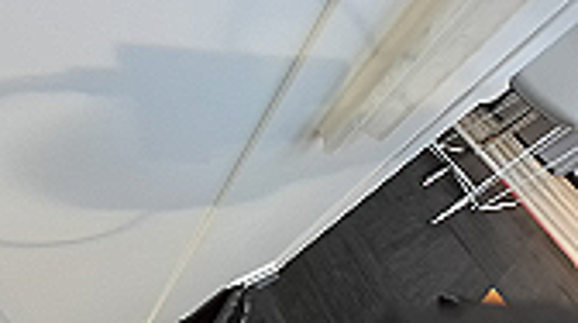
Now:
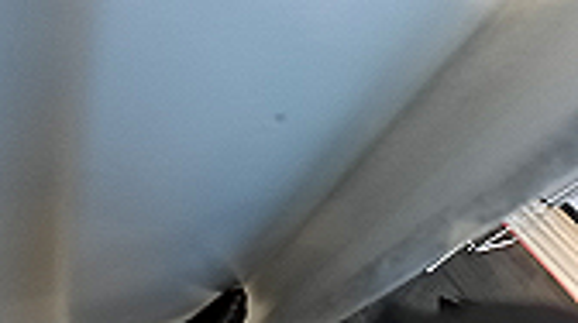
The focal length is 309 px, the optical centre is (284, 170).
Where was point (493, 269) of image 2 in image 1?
[493, 226]
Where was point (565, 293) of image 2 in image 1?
[561, 252]
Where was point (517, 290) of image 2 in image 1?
[515, 246]
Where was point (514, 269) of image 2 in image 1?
[514, 228]
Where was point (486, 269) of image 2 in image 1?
[487, 226]
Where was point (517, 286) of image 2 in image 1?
[515, 243]
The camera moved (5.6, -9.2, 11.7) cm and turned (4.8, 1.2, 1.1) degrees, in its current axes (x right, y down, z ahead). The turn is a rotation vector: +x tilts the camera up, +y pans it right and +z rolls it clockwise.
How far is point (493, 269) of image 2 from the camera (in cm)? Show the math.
In image 1: (493, 226)
Lens distortion: small
With the camera's turn undone = (493, 226) rotated by (-4.8, -1.2, -1.1) degrees = (489, 248)
Parallax in y = 248 - 269 = -21 px
Pixels from centre = 248 - 170 = 78 px
Depth = (focal length * move down - pixels from centre * move ahead) / parallax = (309 * (-9.2) - 78 * 11.7) / (-21) = (-2842.8 - 912.6) / (-21) = -3755.4 / (-21) = 178.8 cm
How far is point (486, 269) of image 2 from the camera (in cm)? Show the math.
In image 1: (487, 226)
Lens distortion: small
With the camera's turn undone = (487, 226) rotated by (-4.8, -1.2, -1.1) degrees = (483, 248)
Parallax in y = 248 - 269 = -21 px
Pixels from centre = 248 - 170 = 78 px
Depth = (focal length * move down - pixels from centre * move ahead) / parallax = (309 * (-9.2) - 78 * 11.7) / (-21) = (-2842.8 - 912.6) / (-21) = -3755.4 / (-21) = 178.8 cm
